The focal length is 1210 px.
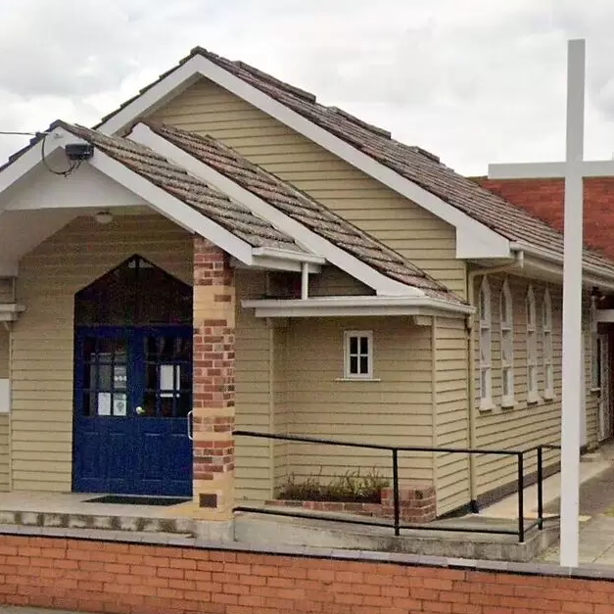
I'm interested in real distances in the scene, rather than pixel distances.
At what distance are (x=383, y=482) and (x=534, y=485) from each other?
4176mm

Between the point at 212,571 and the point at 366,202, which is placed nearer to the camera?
the point at 212,571

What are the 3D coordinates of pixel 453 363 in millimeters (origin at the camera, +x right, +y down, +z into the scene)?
(1708, 661, 14046)

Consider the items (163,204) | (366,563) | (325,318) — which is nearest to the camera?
(366,563)

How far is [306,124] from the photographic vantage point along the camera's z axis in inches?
580

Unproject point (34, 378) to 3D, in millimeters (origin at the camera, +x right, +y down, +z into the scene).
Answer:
(-3290, 864, 14498)

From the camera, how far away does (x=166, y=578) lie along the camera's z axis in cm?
944

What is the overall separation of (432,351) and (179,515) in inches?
135

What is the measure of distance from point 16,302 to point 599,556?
7.39m

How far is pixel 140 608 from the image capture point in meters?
9.53

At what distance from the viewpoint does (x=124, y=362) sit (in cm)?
1423

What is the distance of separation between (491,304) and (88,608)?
7.89m

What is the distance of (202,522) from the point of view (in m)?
11.3

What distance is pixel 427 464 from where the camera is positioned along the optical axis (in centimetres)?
1320

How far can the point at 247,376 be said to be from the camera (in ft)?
44.4

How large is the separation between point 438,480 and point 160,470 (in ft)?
10.5

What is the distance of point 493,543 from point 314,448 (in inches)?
117

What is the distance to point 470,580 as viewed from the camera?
857cm

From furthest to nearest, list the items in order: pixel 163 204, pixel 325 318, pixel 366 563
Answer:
1. pixel 325 318
2. pixel 163 204
3. pixel 366 563

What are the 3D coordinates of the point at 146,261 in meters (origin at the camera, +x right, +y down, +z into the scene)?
(-1.89, -0.53, 14.13)

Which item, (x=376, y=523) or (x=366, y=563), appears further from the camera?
(x=376, y=523)

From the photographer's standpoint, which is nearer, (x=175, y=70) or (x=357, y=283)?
(x=357, y=283)

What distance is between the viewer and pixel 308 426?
13.7 m
